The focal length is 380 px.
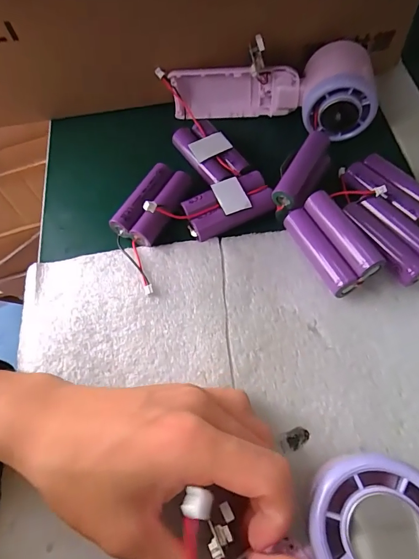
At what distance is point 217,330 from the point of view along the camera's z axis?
23.9 centimetres

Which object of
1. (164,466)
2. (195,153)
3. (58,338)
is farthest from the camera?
(195,153)

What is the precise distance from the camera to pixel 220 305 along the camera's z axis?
0.810 ft

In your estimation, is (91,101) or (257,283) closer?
(257,283)

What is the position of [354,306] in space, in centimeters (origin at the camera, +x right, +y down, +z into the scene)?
(9.3, 1.7, 24.2)

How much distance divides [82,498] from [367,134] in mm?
317

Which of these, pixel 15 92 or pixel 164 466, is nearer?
pixel 164 466

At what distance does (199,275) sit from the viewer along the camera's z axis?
0.844 feet

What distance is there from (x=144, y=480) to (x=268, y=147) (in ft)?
0.956

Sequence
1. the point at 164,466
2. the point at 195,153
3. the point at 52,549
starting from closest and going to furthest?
the point at 164,466 → the point at 52,549 → the point at 195,153

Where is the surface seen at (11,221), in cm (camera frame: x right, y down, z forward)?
(-33.0, -9.7, 62.8)

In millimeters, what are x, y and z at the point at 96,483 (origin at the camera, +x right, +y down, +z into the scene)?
(-46, 84, 155)

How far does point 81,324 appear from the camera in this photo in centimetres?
24.9

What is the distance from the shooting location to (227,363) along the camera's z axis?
0.230m

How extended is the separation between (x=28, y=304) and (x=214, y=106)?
8.85 inches

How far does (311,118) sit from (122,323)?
22.0cm

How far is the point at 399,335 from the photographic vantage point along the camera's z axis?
9.12 inches

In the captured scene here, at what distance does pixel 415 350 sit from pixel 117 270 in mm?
199

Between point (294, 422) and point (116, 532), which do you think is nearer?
point (116, 532)

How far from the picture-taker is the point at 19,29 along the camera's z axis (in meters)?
0.272

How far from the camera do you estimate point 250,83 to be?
0.314 m

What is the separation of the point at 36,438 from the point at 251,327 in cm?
13.4

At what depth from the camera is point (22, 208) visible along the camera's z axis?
0.613m
